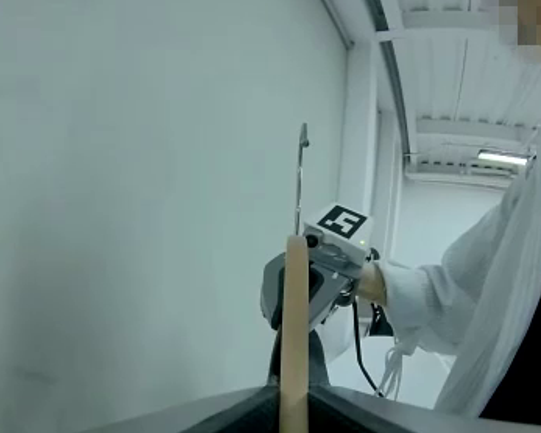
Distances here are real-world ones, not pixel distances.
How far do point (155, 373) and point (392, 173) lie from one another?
2530mm

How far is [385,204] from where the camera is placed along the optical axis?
224.3cm

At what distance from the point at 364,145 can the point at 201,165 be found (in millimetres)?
1134

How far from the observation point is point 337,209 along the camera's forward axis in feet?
1.15

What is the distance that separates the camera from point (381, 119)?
237.5 cm

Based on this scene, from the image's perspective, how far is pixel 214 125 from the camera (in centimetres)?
61.8

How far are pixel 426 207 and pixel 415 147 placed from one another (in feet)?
4.59

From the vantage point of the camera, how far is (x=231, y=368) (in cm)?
66.5

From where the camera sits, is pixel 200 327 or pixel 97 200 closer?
pixel 97 200

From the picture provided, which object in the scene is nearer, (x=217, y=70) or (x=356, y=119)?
(x=217, y=70)

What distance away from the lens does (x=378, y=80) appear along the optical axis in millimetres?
1883

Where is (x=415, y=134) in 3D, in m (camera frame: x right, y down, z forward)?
(1.900, -1.186, 2.870)

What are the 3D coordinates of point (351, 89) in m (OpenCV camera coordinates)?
(0.510, -0.858, 1.474)

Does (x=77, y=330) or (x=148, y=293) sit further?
(x=148, y=293)

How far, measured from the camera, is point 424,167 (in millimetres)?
4097

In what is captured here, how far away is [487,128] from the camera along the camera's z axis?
7.648 feet

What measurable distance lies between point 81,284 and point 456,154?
483.3 centimetres

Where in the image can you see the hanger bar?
[293,344]
